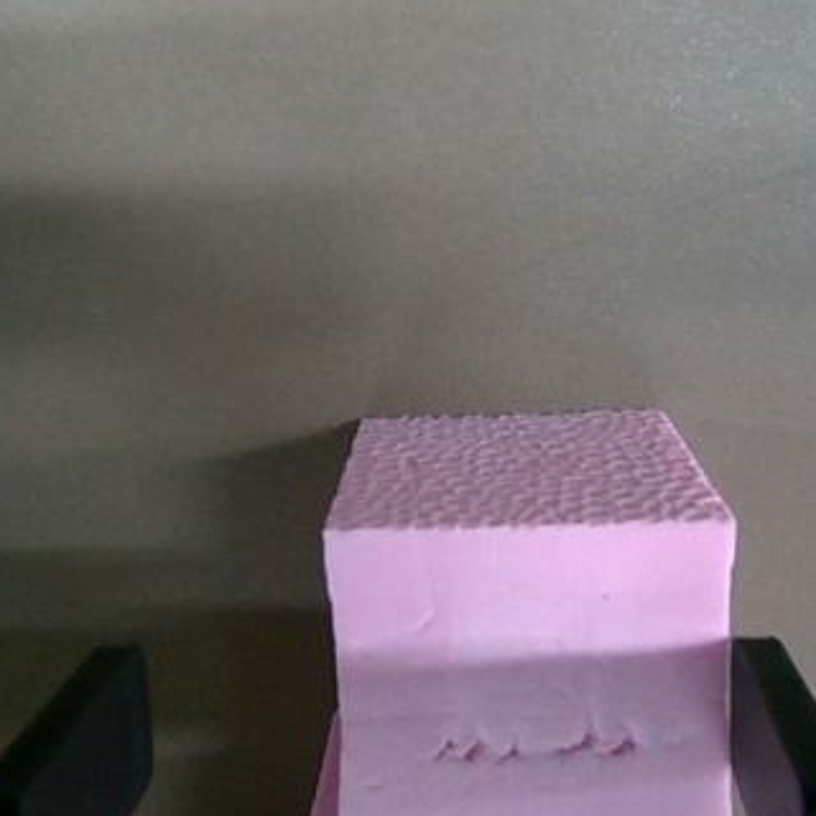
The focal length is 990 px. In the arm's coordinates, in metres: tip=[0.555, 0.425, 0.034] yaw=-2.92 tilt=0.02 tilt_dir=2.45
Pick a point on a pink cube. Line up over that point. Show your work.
Pink cube: pixel (526, 669)
Where the gripper would land: (440, 659)
Offset right in the picture ≈ 0.014 m
Offset up in the picture ≈ 0.011 m
Picture right, in the arm's axes = (cos(yaw), sin(yaw)) = (cos(-2.92), sin(-2.92)) = (-0.976, -0.220)
Picture up, in the arm's axes = (-sin(yaw), cos(yaw)) = (0.220, -0.976)
Move = offset right · picture right + offset up · picture up = 0.014 · (-0.976, -0.220) + 0.011 · (0.220, -0.976) = (-0.011, -0.014) m
Goal = tip + move = (0.555, 0.425) + (-0.011, -0.014) = (0.544, 0.411) m
Distance to move = √((-0.011)² + (-0.014)²) = 0.018 m
Lined up to begin with (within 0.02 m)? 0.018 < 0.02, so yes
